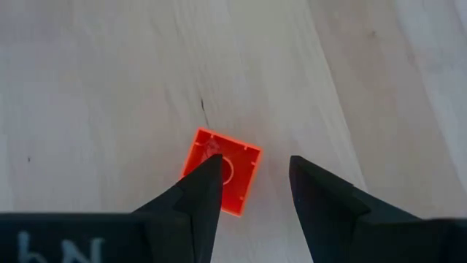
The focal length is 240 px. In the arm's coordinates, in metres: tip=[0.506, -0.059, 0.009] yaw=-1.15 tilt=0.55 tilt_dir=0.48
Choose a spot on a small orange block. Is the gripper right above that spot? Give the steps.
Small orange block: at (241, 153)
Where the gripper would land: (254, 170)
Offset right in the picture ~ -0.006 m
Offset up in the picture ~ 0.008 m
Picture right, in the arm's axes = (cos(yaw), sin(yaw)) = (cos(-1.15), sin(-1.15)) = (0.408, -0.913)
Picture up, in the arm's axes = (-sin(yaw), cos(yaw)) = (0.913, 0.408)
Move = offset right * picture right + offset up * picture up = -0.006 * (0.408, -0.913) + 0.008 * (0.913, 0.408) = (0.005, 0.009) m
Target = tip + move = (0.506, -0.059) + (0.005, 0.009) = (0.511, -0.050) m
Length of the move = sqrt(0.005**2 + 0.009**2) = 0.010 m
Lined up (within 0.02 m)? 0.010 < 0.02, so yes
